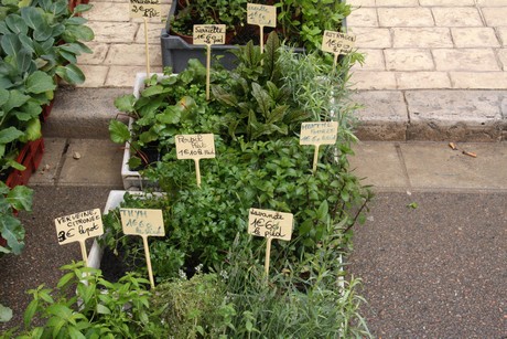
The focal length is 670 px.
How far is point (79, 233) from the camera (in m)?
2.502
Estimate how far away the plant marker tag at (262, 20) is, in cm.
360.0
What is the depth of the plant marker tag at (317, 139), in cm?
285.9
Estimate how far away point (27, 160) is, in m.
3.681
